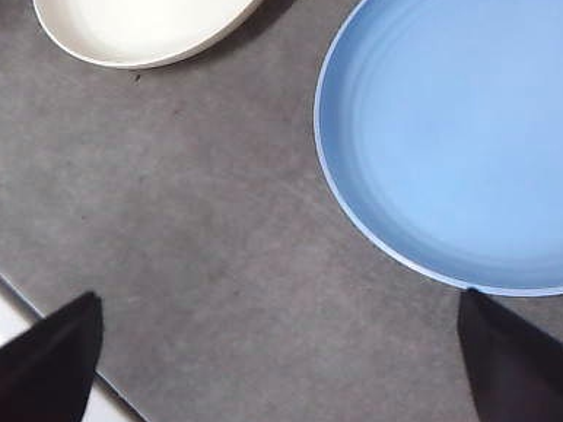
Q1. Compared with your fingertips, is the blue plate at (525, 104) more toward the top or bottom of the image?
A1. top

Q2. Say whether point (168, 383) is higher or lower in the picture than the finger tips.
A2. lower

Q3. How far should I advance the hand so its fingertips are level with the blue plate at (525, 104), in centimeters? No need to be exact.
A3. 22

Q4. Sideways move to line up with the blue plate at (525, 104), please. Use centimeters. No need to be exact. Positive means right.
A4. 13

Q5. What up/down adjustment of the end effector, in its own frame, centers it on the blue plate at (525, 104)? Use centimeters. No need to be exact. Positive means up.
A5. -3

